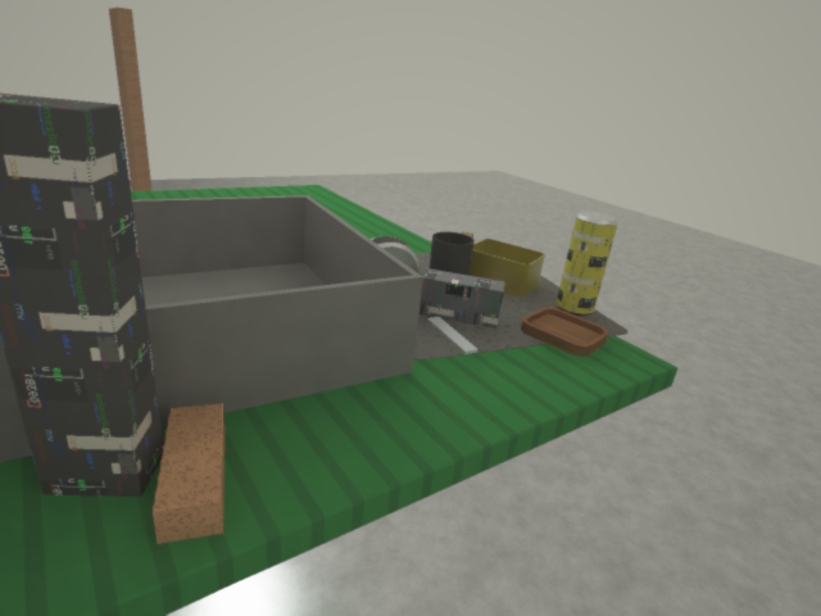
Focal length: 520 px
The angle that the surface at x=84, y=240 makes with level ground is 90 degrees.
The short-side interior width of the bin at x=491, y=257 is 74 mm.
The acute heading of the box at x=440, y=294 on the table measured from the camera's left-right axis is 13 degrees.
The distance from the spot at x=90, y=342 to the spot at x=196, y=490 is 112 mm.
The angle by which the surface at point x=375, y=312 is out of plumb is 0 degrees.
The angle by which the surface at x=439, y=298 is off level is 90 degrees.
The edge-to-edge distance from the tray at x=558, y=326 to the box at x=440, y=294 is 30 mm.
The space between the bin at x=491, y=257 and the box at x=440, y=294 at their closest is 87 mm.
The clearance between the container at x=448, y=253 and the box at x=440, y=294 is 61 mm.
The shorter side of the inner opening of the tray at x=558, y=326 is 67 mm.
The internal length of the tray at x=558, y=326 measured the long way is 82 mm.
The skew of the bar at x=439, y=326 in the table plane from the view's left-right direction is 62 degrees.
